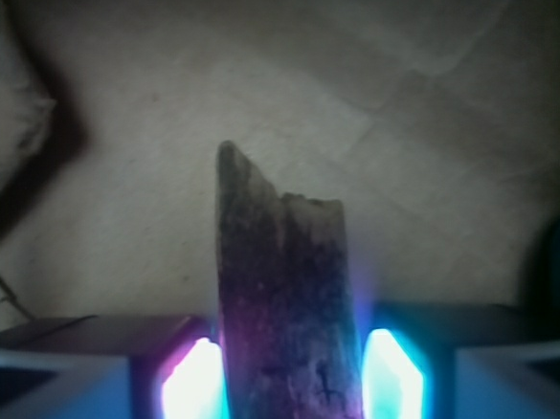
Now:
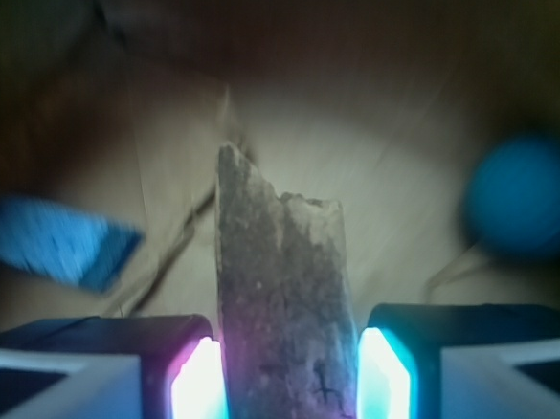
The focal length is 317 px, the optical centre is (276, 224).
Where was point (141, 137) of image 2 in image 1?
out of view
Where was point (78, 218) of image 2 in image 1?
out of view
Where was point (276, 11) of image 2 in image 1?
out of view
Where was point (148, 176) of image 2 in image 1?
out of view
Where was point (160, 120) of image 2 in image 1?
out of view
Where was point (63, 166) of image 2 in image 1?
out of view
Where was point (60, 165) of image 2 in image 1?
out of view
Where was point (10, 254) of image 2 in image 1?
out of view
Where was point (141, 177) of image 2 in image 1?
out of view
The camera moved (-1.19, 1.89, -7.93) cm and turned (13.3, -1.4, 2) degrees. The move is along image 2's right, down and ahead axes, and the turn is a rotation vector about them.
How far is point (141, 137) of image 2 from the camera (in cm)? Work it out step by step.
Match in image 1: out of view, so can't triangulate
Depth ≈ 13.4 cm
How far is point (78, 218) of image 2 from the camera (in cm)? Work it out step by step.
Match in image 1: out of view, so can't triangulate
Depth ≈ 12.8 cm
